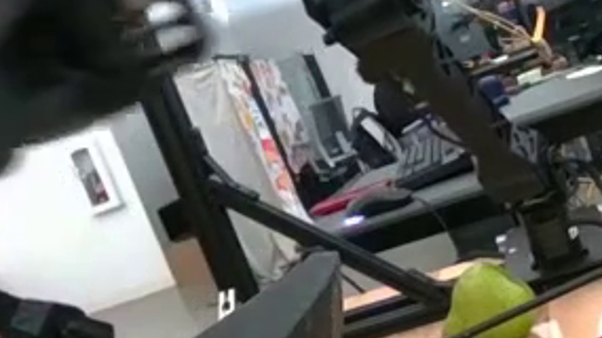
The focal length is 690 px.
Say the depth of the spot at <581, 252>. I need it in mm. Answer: 715 millimetres
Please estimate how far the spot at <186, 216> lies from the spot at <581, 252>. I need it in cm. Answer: 46.1 centimetres
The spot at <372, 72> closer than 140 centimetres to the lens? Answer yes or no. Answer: yes
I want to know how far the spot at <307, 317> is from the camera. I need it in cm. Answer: 8.3 centimetres
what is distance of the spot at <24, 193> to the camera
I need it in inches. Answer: 191.3 inches
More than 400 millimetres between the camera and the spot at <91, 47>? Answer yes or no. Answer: no
